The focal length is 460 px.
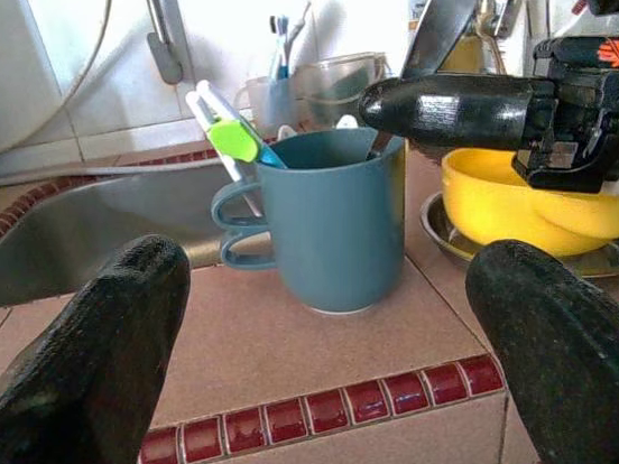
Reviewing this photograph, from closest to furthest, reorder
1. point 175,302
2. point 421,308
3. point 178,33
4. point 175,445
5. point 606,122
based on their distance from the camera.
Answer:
point 175,302, point 606,122, point 175,445, point 421,308, point 178,33

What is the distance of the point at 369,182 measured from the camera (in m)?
0.23

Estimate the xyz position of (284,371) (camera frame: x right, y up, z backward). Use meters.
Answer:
(-0.013, -0.073, -0.235)

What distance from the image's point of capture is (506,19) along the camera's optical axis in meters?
0.64

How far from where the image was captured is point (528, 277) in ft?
0.27

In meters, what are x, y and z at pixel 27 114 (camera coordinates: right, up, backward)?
(-0.406, 0.169, -0.634)

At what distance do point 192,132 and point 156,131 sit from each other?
54 millimetres

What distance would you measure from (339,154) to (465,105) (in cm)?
11.9

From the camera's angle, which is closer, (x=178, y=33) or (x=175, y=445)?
(x=175, y=445)

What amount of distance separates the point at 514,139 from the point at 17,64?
26.67 inches

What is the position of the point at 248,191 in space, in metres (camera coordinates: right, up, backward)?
(-0.034, 0.023, -0.249)

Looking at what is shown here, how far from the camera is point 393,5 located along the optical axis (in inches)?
23.55

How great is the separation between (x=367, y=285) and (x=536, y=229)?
9.4 cm

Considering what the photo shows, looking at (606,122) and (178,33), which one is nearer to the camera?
(606,122)

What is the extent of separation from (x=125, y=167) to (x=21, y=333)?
359mm

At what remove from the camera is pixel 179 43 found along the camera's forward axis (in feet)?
2.10

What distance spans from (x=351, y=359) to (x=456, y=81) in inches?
5.70

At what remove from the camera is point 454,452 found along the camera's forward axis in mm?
236

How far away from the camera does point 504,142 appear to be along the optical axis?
0.563ft

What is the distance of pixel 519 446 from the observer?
9.65 inches

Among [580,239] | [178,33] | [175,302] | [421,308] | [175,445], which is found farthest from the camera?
[178,33]

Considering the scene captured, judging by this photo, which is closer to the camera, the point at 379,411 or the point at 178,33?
the point at 379,411

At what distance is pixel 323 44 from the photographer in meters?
0.68
